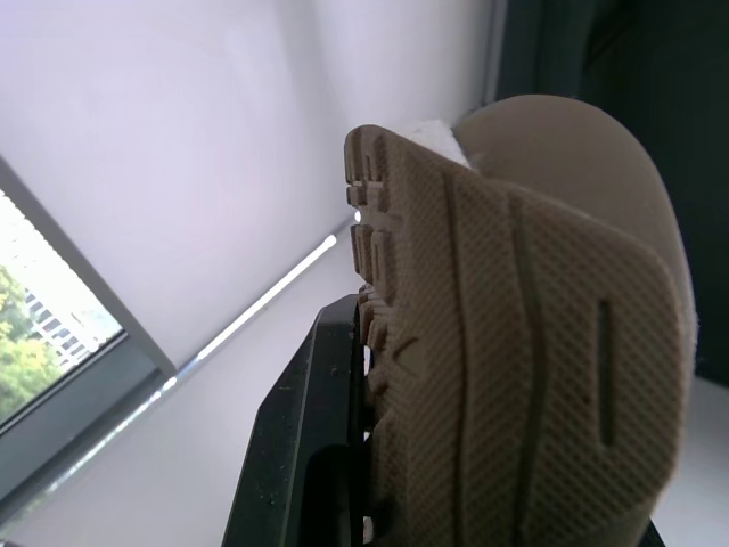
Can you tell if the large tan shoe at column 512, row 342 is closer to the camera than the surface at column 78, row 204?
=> yes
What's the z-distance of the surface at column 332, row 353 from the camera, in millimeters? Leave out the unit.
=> 73
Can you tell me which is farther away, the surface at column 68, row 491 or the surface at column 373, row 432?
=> surface at column 68, row 491
